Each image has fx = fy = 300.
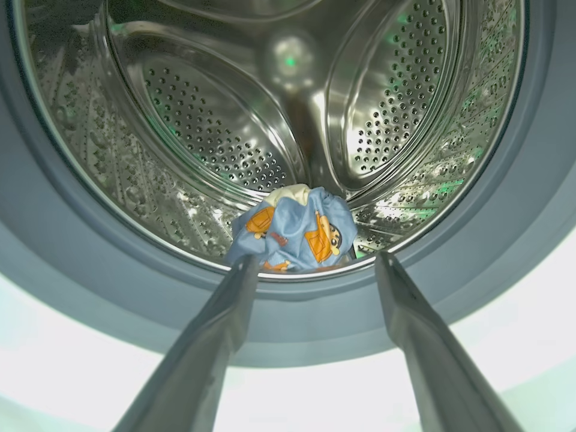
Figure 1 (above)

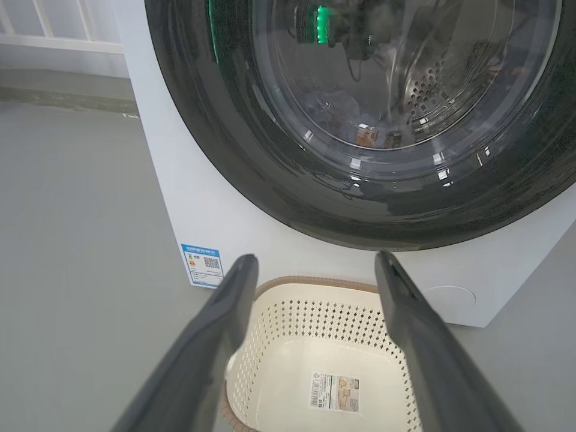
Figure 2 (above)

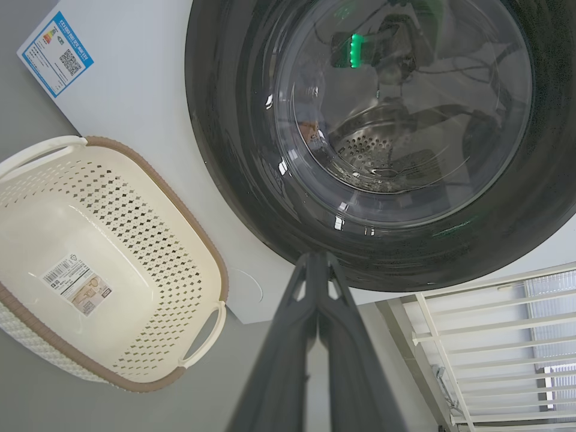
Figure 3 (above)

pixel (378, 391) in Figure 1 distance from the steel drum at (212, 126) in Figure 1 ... 36.8 cm
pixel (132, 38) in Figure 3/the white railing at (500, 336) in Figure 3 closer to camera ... pixel (132, 38) in Figure 3
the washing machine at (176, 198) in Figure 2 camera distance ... 44.8 cm
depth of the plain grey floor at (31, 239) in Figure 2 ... 70.1 cm
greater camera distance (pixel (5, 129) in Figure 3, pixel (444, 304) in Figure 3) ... pixel (444, 304) in Figure 3
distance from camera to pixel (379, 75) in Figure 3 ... 32.3 cm
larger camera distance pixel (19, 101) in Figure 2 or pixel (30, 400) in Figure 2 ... pixel (19, 101) in Figure 2
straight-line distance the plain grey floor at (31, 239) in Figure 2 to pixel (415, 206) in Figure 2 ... 81.1 cm
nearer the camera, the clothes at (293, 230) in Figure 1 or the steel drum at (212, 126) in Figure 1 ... the clothes
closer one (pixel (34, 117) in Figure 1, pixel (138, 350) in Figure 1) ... pixel (34, 117) in Figure 1
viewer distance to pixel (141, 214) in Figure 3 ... 46.4 cm
